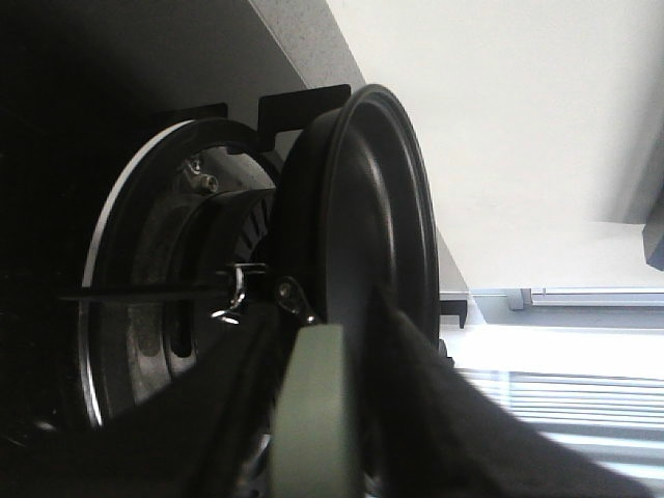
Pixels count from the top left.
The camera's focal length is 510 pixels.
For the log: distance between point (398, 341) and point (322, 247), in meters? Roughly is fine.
0.06m
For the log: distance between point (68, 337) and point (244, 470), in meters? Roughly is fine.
0.11m
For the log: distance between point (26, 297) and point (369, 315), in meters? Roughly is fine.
0.11m
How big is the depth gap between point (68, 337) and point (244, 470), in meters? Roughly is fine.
0.09m
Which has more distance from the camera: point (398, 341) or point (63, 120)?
Point (63, 120)
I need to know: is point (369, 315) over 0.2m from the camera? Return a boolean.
False
